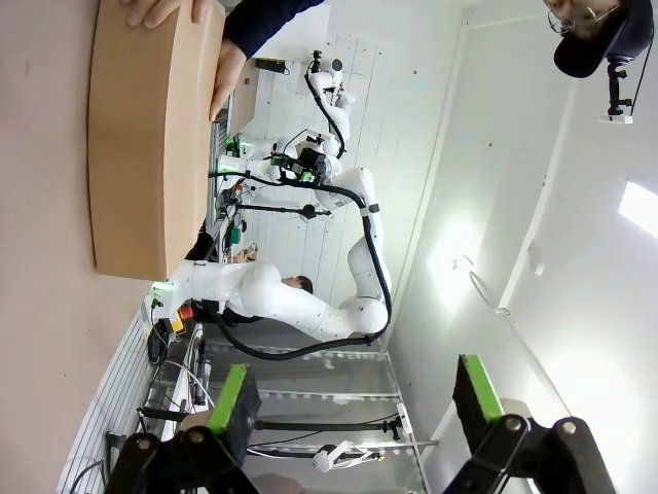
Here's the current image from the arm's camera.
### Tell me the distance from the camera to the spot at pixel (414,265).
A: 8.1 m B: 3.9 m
B: 3.9 m

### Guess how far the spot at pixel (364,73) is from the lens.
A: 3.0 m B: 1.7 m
A: 3.0 m

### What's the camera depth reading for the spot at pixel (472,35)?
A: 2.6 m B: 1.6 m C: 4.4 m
A: 2.6 m

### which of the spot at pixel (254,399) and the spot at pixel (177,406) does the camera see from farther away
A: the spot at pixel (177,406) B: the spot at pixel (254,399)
A: the spot at pixel (177,406)

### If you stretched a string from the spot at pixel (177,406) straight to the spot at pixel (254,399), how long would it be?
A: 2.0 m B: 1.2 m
B: 1.2 m

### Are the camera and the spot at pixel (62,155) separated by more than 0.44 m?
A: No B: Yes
A: No

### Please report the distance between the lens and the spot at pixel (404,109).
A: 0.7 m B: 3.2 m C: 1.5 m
B: 3.2 m

